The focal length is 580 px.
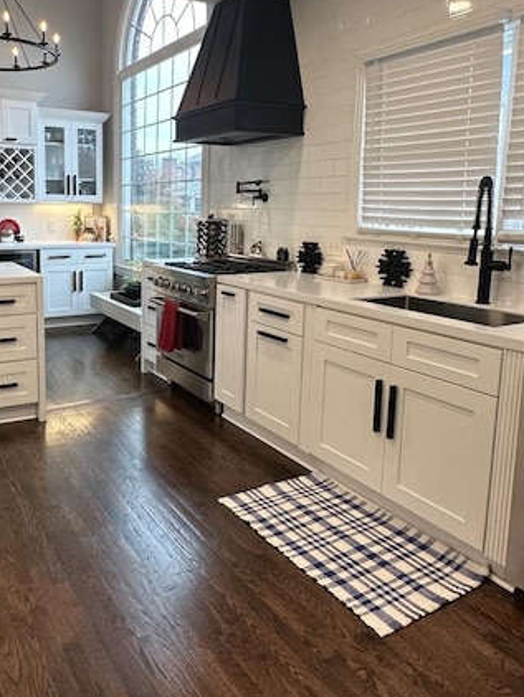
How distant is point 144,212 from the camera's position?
6004 mm

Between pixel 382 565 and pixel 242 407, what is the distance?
134cm

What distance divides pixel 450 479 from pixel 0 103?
5380 mm

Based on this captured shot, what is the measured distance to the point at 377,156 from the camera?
3399 mm

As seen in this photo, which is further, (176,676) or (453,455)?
(453,455)

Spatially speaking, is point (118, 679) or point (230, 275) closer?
point (118, 679)

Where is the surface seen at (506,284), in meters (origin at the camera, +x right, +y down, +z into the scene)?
(1.07, -0.31, 2.89)

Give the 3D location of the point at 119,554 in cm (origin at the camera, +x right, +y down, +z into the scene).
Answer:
(-57, 79, 232)

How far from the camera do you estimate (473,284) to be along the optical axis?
9.89 ft

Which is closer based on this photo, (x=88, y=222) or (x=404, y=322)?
(x=404, y=322)

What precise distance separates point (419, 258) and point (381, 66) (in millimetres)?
1104

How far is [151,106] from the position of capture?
562 centimetres

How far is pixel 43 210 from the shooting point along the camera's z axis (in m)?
6.27

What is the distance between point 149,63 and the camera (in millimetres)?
5443

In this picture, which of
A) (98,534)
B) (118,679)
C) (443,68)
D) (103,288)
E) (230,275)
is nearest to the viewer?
(118,679)

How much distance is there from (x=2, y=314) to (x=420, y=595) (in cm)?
251

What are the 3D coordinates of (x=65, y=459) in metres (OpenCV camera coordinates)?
(-1.06, 0.58, 3.05)

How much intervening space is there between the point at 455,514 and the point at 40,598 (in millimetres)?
1563

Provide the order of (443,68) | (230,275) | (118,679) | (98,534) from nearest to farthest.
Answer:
(118,679)
(98,534)
(443,68)
(230,275)

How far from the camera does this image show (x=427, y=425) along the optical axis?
2.52 metres

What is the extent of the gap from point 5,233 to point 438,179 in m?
4.60

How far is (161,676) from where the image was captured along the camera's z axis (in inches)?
70.5

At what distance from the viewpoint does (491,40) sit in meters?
2.79
